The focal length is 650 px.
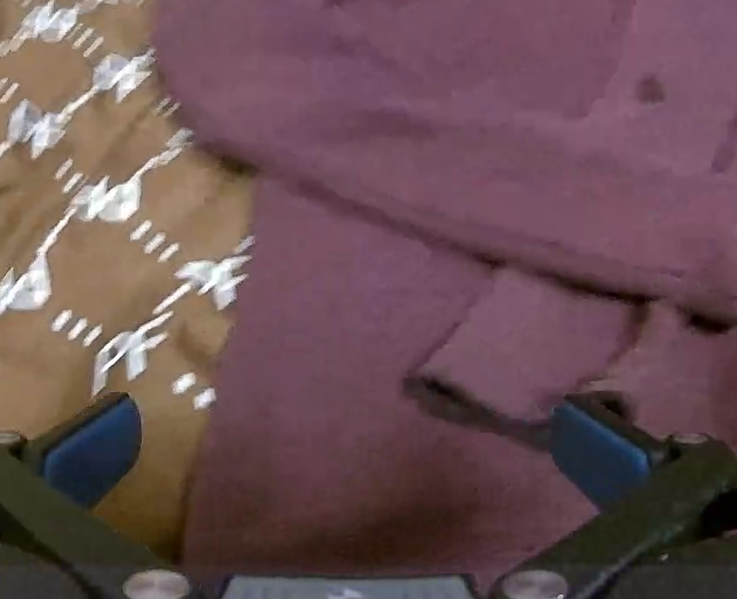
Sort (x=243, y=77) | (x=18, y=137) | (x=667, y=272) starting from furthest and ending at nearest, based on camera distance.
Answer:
(x=243, y=77), (x=18, y=137), (x=667, y=272)

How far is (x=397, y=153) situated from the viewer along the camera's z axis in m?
0.31

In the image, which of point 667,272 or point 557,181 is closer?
point 667,272

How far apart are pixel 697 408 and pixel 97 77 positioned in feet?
1.17

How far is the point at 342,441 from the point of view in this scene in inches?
8.61

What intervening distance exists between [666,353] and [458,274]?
3.66 inches

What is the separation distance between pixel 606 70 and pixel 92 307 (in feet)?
1.01

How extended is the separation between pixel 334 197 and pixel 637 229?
0.14 metres

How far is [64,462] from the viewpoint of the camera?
0.10m

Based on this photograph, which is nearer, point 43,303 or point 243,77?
point 43,303

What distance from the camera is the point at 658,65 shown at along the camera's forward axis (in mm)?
352

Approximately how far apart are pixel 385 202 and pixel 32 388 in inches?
6.81

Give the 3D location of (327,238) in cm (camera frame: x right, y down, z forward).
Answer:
(-1.8, -2.6, 28.3)

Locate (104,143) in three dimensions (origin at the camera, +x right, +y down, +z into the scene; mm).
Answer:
(-144, -84, 324)

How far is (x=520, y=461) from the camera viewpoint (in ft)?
0.69

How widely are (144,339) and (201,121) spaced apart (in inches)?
5.02

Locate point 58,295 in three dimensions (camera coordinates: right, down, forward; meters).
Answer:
(-0.134, 0.000, 0.258)

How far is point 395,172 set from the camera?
30.2 cm

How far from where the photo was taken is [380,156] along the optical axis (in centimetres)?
30.7

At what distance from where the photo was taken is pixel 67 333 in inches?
9.77

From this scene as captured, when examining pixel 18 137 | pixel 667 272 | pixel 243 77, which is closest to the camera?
pixel 667 272

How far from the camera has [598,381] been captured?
22.1cm

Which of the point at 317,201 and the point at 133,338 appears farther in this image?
the point at 317,201
